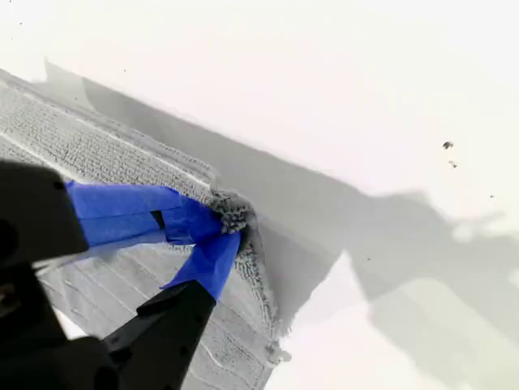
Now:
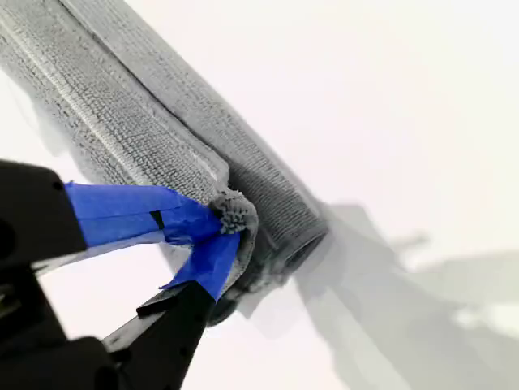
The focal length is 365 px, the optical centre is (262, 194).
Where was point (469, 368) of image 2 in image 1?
out of view
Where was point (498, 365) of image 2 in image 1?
out of view
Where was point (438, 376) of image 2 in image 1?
out of view
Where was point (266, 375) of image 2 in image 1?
out of view
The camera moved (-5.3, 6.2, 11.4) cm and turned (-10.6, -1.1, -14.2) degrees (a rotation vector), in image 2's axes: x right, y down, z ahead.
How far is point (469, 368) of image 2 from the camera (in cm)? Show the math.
Match in image 1: out of view, so can't triangulate
Estimated depth ≈ 14.3 cm
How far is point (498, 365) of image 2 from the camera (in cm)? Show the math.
Match in image 1: out of view, so can't triangulate
Estimated depth ≈ 13.6 cm
